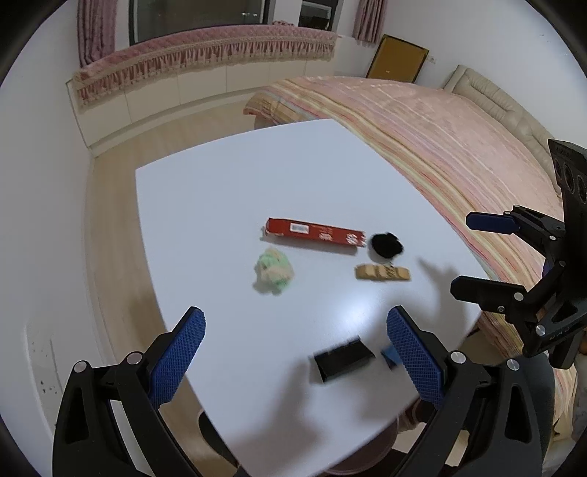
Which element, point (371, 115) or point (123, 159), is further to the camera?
point (123, 159)

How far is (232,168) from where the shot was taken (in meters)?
0.257

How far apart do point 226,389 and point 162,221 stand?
17.2cm

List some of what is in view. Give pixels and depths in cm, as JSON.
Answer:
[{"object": "red wrapper", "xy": [314, 232], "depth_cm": 20.4}, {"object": "white table", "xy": [228, 191], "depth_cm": 23.5}, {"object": "crumpled green-white wad", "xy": [274, 270], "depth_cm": 17.6}, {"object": "black brick", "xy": [343, 359], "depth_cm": 15.0}, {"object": "black ball", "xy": [385, 244], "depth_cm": 20.9}, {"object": "striped bed", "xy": [421, 128], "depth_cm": 62.3}]

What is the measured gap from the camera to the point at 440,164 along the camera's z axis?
1.654ft

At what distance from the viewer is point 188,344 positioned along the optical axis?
0.285 feet

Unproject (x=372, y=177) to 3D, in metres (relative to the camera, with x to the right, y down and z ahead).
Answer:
(0.104, -0.098, 0.285)

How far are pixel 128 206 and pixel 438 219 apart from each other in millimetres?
1086

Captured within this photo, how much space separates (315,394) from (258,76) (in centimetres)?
179.5

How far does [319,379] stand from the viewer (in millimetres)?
150

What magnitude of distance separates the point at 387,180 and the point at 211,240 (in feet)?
0.789

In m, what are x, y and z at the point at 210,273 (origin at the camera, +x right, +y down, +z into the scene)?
(-0.074, 0.021, 0.184)

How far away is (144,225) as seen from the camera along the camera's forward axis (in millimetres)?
199

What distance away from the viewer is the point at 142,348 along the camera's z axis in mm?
524

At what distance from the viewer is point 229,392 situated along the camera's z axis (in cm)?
13.6

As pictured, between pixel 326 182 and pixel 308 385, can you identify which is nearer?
pixel 308 385

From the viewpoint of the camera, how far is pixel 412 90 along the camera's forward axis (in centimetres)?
97.4

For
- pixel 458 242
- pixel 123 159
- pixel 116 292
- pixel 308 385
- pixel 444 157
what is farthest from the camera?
pixel 123 159
